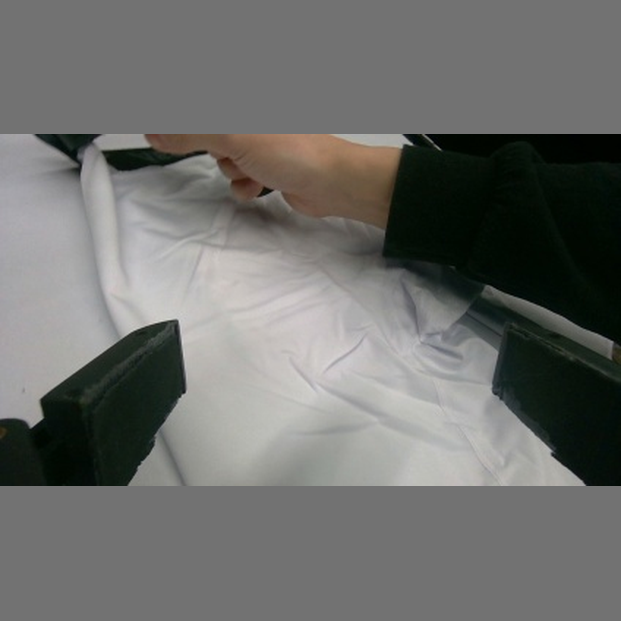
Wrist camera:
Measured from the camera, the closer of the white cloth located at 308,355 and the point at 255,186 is the white cloth located at 308,355.
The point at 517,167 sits 17.8 centimeters from the camera.
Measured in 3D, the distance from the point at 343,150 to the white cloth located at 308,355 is 12.9 centimeters.
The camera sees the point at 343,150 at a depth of 19.9 centimeters.
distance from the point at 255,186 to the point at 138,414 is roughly 20.1 centimeters
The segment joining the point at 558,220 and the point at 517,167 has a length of 3.7 centimeters.
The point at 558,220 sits 17.6 centimeters from the camera.
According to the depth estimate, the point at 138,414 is 6.8 centimeters from the camera.
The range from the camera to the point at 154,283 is 18.9 centimeters.
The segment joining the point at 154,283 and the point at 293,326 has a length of 8.7 centimeters.
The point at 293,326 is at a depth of 19.4 centimeters.
